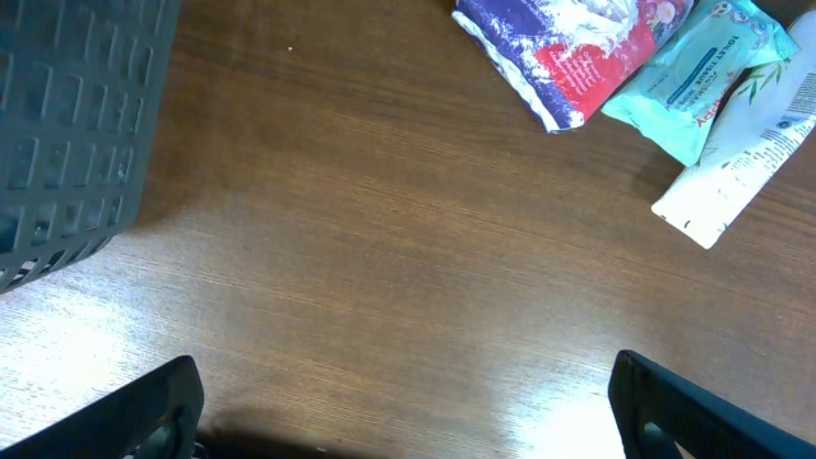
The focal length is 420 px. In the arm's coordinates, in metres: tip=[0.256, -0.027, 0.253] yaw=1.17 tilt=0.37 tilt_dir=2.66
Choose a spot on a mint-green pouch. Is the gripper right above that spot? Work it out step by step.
Mint-green pouch: at (729, 38)
Spot straight below the gripper: (398, 243)
Offset right in the picture ≈ 0.245 m
Offset up in the picture ≈ 0.162 m
Picture right, in the arm's axes = (cos(yaw), sin(yaw)) = (cos(1.17), sin(1.17)) = (0.390, 0.921)
Picture up, in the arm's axes = (-sin(yaw), cos(yaw)) = (-0.921, 0.390)
Move = offset right · picture right + offset up · picture up = 0.245 · (0.390, 0.921) + 0.162 · (-0.921, 0.390) = (-0.054, 0.289) m
New position = tip + move = (0.256, -0.027) + (-0.054, 0.289) = (0.202, 0.262) m
Distance to move = √((-0.054)² + 0.289²) = 0.294 m
Lined up (within 0.02 m)? 0.294 ≥ 0.02, so no
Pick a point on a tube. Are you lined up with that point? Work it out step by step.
Tube: at (766, 121)
Spot straight below the gripper: (398, 243)
Offset right in the picture ≈ 0.283 m
Offset up in the picture ≈ 0.103 m
Picture right, in the arm's axes = (cos(yaw), sin(yaw)) = (cos(1.17), sin(1.17)) = (0.390, 0.921)
Picture up, in the arm's axes = (-sin(yaw), cos(yaw)) = (-0.921, 0.390)
Move = offset right · picture right + offset up · picture up = 0.283 · (0.390, 0.921) + 0.103 · (-0.921, 0.390) = (0.016, 0.301) m
New position = tip + move = (0.256, -0.027) + (0.016, 0.301) = (0.272, 0.274) m
Distance to move = √(0.016² + 0.301²) = 0.301 m
Lined up (within 0.02 m)? 0.301 ≥ 0.02, so no
